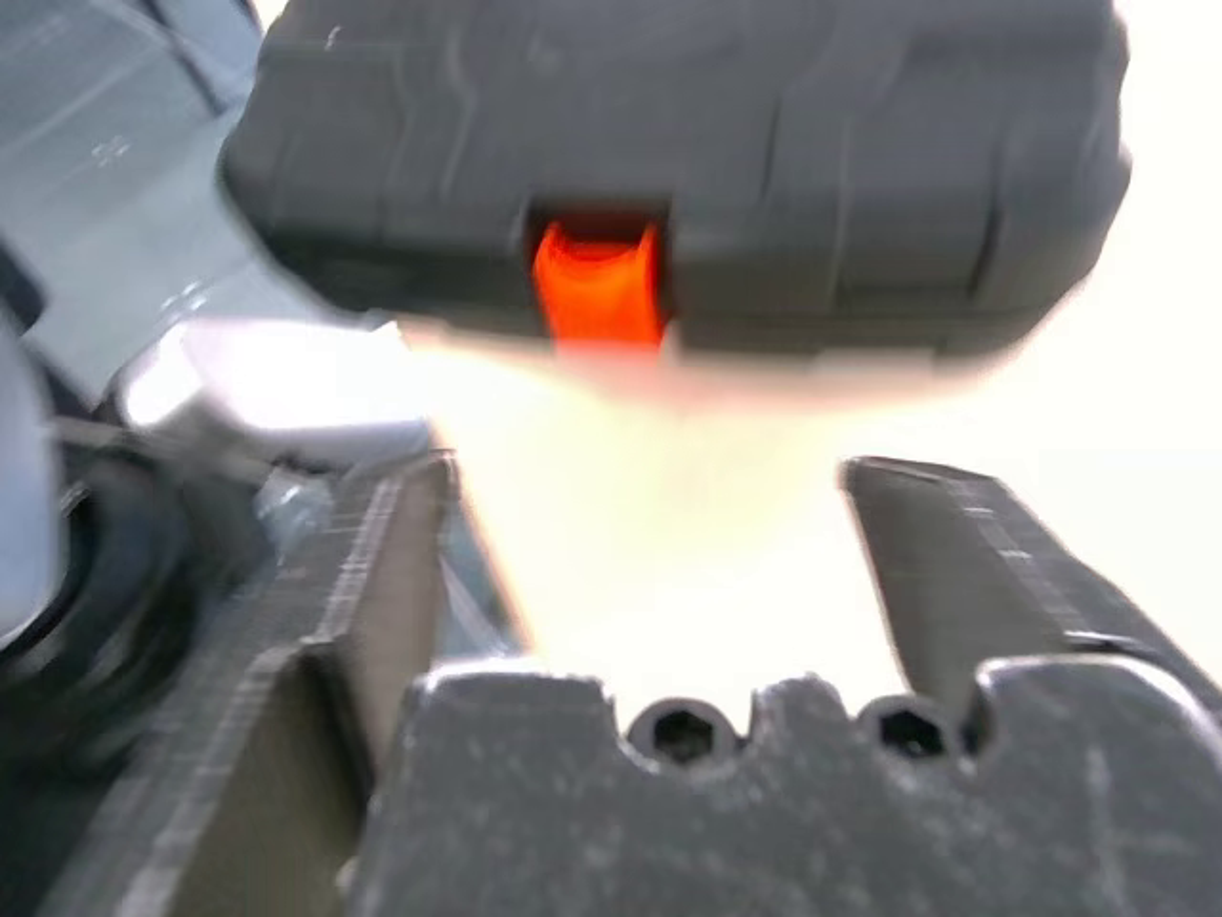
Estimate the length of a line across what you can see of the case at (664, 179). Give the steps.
Actual size ~ 21.9 cm
Edge pixels: (226, 179), (1127, 179)
Apparent size = 1127 - 226 = 901 px
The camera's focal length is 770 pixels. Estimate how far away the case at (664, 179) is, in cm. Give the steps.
Distance = focal length * actual size / apparent size = 770 * 21.9 / 901 = 18.7 cm
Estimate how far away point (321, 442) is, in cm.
47.2
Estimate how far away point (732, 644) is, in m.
0.20
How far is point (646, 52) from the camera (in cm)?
19.4
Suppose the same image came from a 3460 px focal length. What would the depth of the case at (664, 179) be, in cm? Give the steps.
Distance = focal length * actual size / apparent size = 3460 * 21.9 / 901 = 84.1 cm
